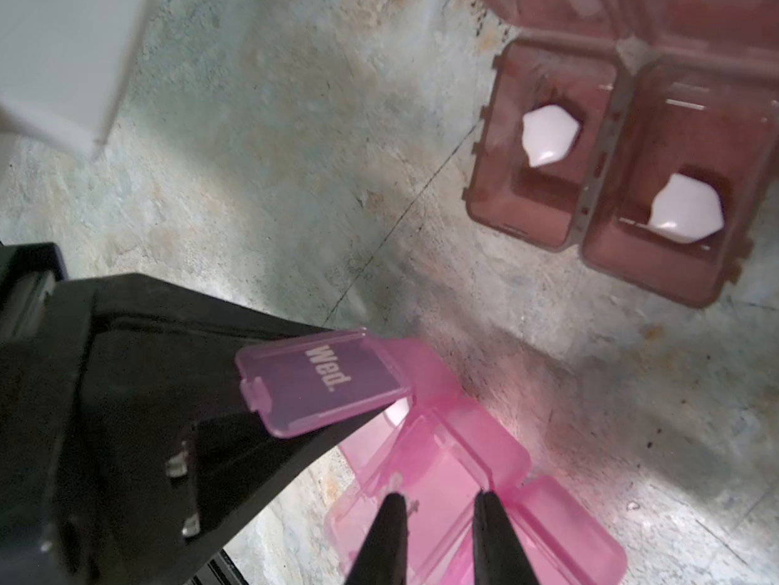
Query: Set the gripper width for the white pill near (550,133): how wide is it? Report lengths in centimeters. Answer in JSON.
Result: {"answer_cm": 1.4}
